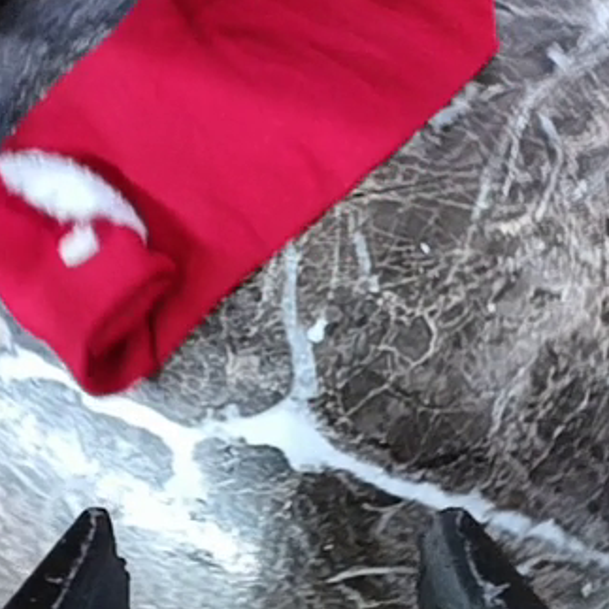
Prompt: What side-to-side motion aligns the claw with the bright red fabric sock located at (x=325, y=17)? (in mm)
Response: Approximately 12 mm to the right.

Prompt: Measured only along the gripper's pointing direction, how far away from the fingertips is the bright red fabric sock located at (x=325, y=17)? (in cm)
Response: It's 11.2 cm.

